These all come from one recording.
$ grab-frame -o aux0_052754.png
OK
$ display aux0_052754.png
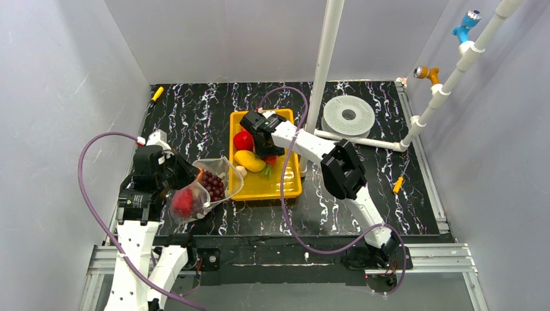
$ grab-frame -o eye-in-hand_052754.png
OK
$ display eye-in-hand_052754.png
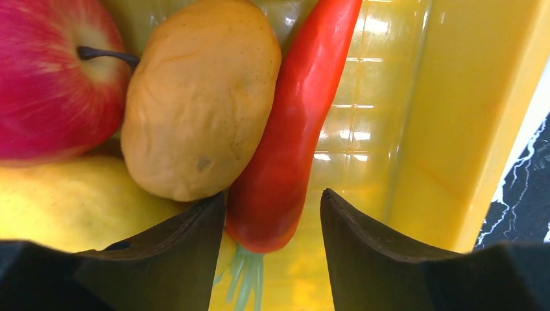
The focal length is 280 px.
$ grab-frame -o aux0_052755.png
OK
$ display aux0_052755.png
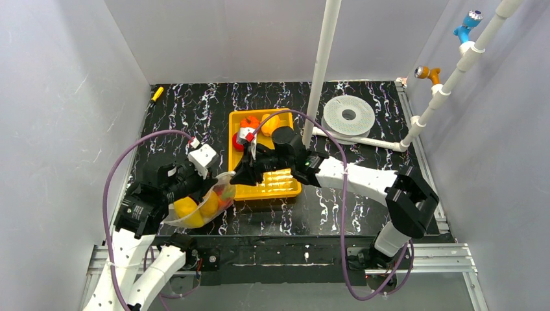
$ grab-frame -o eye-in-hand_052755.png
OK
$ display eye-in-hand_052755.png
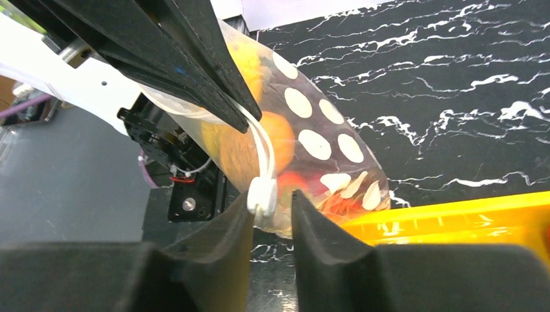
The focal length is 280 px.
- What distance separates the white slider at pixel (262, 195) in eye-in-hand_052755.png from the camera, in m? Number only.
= 0.122
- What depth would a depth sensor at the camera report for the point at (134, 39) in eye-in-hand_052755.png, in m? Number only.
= 0.103
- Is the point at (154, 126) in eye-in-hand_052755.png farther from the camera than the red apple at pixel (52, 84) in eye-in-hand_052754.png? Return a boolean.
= True
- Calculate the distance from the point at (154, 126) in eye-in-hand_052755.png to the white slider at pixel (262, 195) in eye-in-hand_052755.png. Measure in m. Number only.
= 0.231
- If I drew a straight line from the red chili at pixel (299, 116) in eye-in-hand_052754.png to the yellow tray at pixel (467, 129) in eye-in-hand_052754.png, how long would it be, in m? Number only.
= 0.073
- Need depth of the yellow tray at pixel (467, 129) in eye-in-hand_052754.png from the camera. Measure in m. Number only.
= 0.121
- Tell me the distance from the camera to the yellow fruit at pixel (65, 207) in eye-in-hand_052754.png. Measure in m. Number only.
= 0.118
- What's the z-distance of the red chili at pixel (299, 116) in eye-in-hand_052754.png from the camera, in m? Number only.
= 0.127
